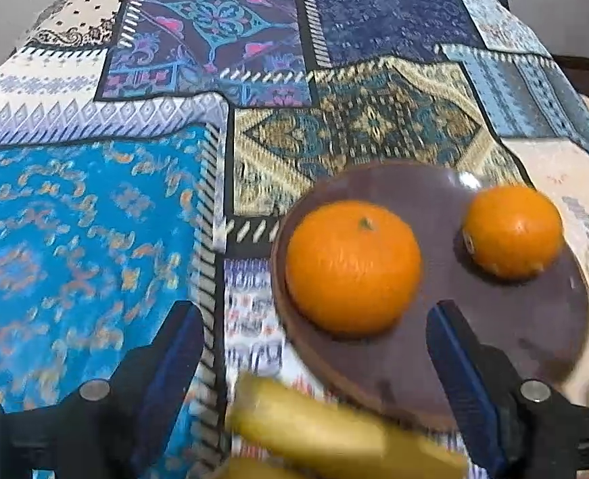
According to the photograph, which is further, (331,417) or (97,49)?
(97,49)

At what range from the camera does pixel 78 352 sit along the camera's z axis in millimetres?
193

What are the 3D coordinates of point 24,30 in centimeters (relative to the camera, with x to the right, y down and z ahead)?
(-85.9, -62.2, 97.5)

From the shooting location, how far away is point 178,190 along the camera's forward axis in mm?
253

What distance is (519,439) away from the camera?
0.204 feet

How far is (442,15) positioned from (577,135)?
216 millimetres

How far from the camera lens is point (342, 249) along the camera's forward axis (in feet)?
0.604

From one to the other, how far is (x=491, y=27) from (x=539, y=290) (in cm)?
36.8

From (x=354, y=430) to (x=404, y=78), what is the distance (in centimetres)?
32.1

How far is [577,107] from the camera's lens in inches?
15.18

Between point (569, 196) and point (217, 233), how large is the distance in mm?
276

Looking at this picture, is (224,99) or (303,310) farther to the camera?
(224,99)

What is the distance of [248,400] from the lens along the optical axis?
162 mm

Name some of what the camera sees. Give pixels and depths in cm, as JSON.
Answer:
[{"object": "patchwork cloth", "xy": [46, 252], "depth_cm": 22.1}, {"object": "purple plate", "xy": [539, 327], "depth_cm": 21.0}]

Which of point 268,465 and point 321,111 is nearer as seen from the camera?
point 268,465

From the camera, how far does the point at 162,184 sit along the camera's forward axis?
26.5cm

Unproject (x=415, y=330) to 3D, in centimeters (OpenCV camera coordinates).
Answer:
(6.5, 5.0, 21.6)

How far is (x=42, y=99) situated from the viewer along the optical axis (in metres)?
0.306
